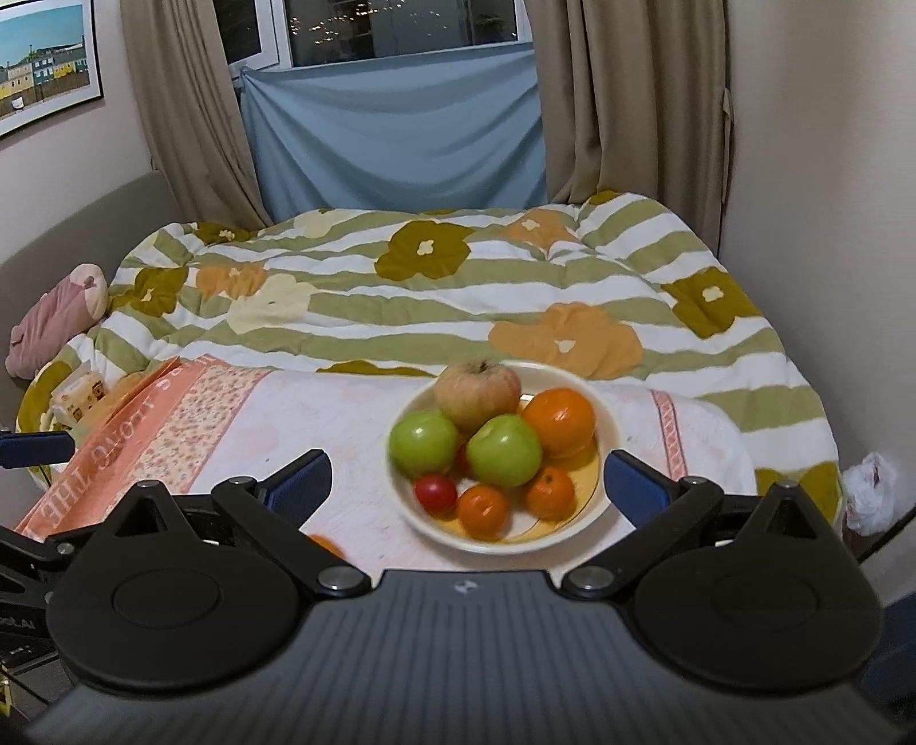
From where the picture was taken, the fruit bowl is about 30 cm away.
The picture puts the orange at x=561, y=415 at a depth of 33 cm.
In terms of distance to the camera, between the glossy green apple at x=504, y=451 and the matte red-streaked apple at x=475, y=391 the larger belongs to the matte red-streaked apple.
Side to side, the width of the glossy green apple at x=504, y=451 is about 5 cm.
